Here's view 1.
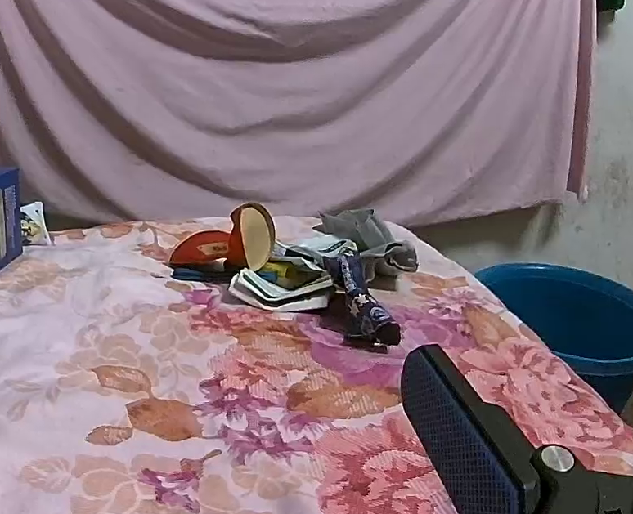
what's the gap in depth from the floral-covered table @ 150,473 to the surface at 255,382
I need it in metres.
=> 0.072
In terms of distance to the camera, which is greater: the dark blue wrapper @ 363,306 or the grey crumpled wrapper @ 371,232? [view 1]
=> grey crumpled wrapper
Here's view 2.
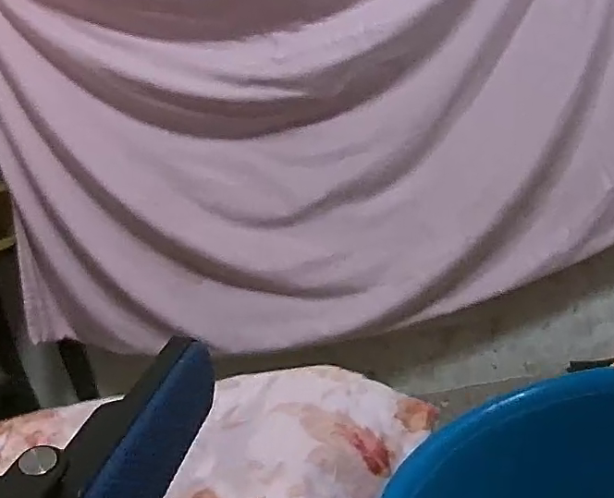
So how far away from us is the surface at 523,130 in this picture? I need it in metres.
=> 1.004
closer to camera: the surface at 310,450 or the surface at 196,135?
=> surface at 310,450
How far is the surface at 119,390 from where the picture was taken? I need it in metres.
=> 1.489
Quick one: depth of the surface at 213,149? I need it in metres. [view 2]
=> 1.184
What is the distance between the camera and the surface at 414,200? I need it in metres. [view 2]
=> 1.096
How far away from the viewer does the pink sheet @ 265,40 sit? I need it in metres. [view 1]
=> 1.144
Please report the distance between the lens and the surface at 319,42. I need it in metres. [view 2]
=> 1.072
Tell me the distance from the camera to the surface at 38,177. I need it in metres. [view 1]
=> 1.102
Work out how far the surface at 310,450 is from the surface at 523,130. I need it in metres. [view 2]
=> 0.847
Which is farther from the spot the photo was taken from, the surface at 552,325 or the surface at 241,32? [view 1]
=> surface at 241,32
